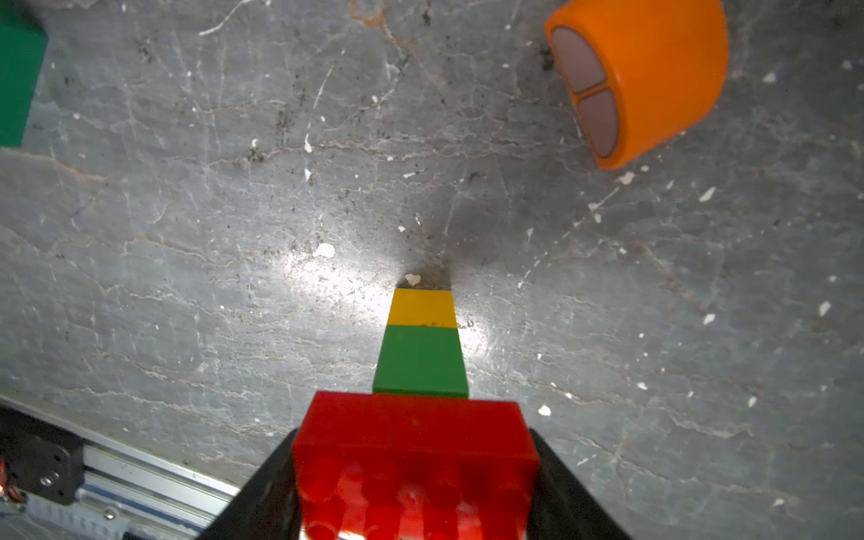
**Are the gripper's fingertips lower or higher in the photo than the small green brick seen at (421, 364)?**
Lower

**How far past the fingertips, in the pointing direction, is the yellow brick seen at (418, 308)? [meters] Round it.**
0.06 meters

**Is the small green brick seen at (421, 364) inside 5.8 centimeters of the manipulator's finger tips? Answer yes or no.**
Yes

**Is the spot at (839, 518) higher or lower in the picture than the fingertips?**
Lower

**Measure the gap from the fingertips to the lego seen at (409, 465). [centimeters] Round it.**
2 centimeters

